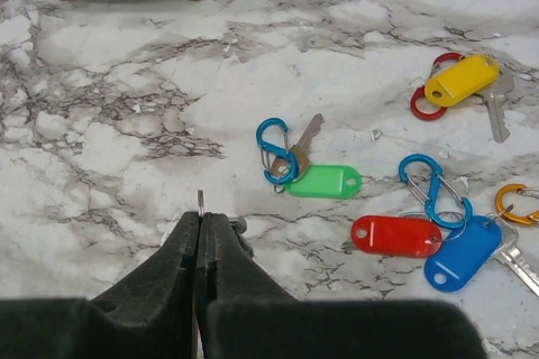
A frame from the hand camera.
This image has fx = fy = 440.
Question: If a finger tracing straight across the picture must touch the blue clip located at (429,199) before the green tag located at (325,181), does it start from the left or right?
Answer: right

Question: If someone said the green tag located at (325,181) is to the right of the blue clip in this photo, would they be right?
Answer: no

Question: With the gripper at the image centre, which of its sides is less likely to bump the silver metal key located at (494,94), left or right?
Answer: left

